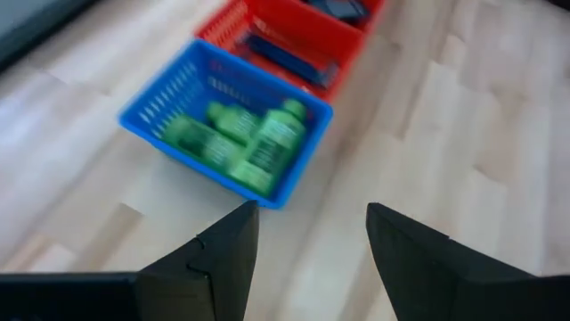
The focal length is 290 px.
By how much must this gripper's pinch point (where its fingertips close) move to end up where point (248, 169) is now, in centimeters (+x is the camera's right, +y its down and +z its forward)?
(-4.4, -1.3, 13.8)

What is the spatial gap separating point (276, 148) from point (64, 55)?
24.0cm

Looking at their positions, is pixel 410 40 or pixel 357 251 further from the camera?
pixel 410 40

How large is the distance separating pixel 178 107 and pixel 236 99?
0.203ft

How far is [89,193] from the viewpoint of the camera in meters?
0.258

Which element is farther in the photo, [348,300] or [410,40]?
[410,40]

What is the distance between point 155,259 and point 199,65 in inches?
7.61

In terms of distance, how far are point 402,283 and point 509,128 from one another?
1.313 ft

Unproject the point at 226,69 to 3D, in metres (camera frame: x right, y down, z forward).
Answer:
(-0.062, -0.095, 0.292)

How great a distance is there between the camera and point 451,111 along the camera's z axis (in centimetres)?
37.0

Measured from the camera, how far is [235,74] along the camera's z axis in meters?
0.292

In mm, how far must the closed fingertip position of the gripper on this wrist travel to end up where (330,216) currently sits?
171

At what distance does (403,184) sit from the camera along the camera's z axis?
307mm

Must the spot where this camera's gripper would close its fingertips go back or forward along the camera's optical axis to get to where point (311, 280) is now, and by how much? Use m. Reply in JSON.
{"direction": "forward", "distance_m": 0.142}

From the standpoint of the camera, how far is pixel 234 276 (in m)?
0.074

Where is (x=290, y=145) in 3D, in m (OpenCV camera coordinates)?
(0.003, -0.016, 0.270)

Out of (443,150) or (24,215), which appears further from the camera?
(443,150)

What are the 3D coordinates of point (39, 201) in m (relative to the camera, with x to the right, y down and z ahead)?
(-0.211, 0.032, 0.243)

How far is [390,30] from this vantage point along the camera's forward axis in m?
0.424

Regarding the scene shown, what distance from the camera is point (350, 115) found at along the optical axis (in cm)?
33.4

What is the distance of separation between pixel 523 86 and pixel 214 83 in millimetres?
438

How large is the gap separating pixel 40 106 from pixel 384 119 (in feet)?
1.158

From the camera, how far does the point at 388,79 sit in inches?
14.77

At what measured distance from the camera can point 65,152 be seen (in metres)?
0.260

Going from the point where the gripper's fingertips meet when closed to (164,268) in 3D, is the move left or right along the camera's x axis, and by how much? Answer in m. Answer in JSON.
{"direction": "left", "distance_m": 0.035}
